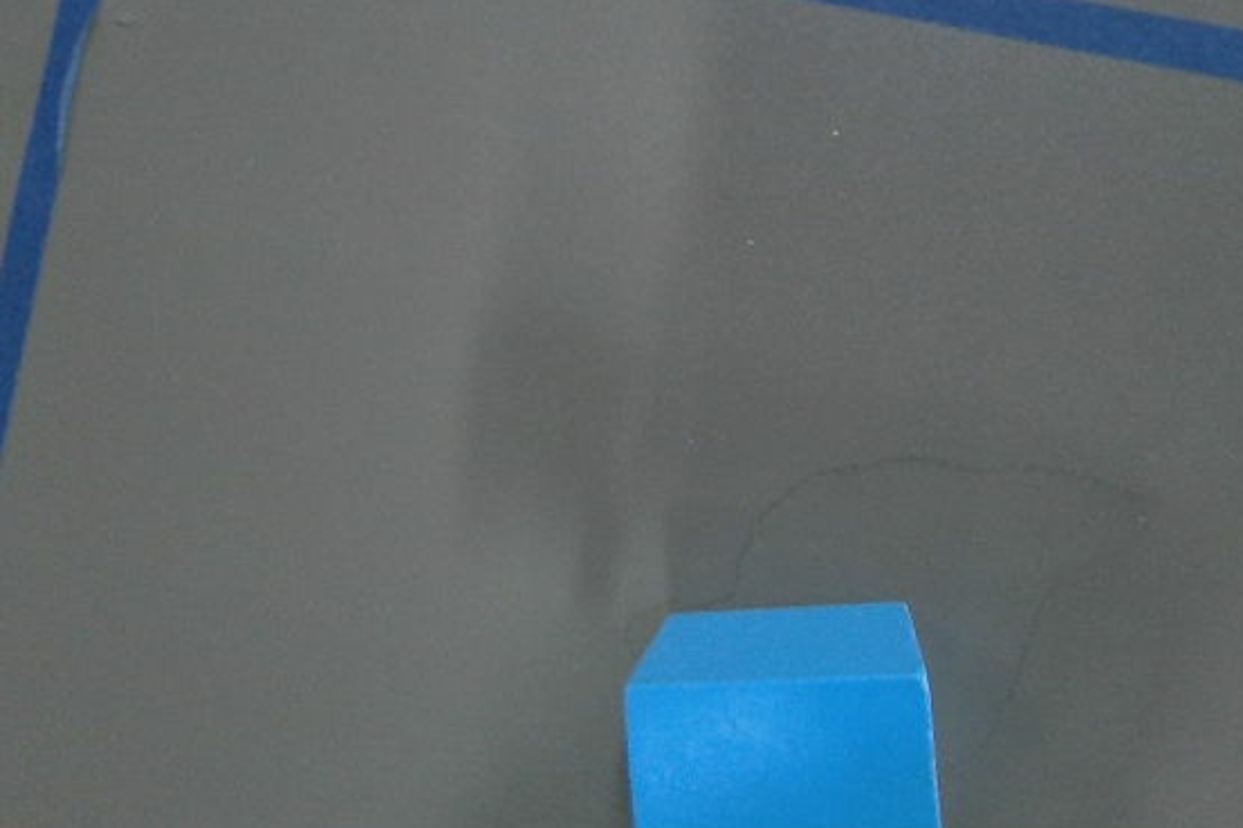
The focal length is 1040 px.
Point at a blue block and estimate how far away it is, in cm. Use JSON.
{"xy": [779, 721], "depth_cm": 17.0}
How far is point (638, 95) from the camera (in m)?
0.222
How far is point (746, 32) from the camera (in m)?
0.220
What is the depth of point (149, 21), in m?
0.233
